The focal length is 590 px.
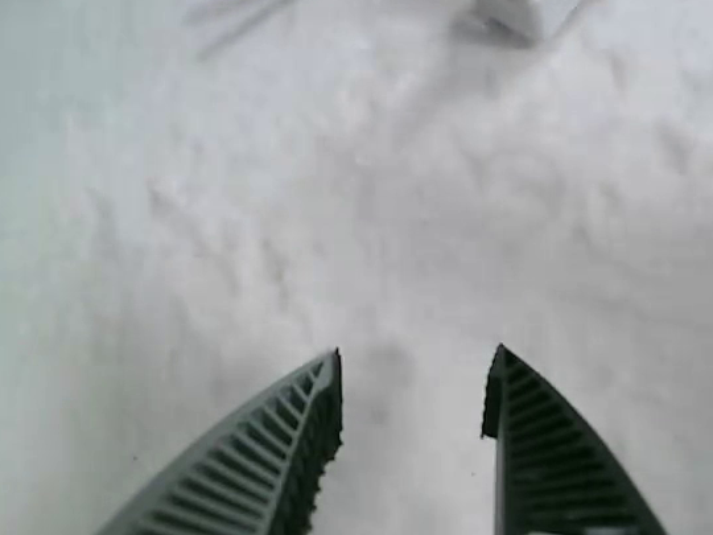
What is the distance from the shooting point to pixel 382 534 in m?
0.157

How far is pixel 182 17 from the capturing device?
0.226m

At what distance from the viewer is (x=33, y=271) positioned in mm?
214

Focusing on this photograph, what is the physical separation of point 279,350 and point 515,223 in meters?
0.079

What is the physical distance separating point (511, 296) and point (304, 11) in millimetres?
125

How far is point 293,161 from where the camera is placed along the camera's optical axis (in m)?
0.196

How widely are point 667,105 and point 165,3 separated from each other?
0.596 ft

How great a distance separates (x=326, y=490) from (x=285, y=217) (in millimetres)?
83

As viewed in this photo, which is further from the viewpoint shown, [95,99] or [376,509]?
[95,99]

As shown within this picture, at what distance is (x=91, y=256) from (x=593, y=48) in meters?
0.176

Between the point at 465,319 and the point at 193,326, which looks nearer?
the point at 465,319

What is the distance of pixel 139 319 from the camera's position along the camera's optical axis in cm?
19.6

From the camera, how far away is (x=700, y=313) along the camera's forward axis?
14.9 centimetres

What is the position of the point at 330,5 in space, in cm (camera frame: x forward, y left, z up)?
(20.8, 0.9, 9.1)

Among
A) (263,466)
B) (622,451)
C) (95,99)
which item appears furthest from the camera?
(95,99)

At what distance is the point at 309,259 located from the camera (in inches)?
7.27

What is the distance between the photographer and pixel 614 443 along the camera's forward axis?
0.147 m

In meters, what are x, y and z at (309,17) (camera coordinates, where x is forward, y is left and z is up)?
(0.209, 0.016, 0.087)

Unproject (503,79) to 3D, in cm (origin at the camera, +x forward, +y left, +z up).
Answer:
(18.2, -4.5, 5.8)

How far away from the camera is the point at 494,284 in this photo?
16.6 centimetres

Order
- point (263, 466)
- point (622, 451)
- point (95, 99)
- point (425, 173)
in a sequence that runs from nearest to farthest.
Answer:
point (263, 466)
point (622, 451)
point (425, 173)
point (95, 99)

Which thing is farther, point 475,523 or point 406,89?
point 406,89

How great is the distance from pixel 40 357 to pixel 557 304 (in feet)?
0.547
